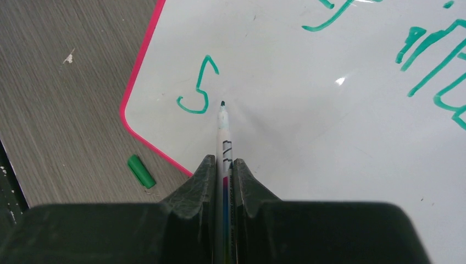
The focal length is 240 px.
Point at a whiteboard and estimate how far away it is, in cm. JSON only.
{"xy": [348, 117], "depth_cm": 17.4}
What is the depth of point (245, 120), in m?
0.207
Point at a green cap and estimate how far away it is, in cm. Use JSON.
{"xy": [138, 169], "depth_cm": 27.0}
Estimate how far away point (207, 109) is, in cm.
21.7
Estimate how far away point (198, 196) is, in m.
0.086
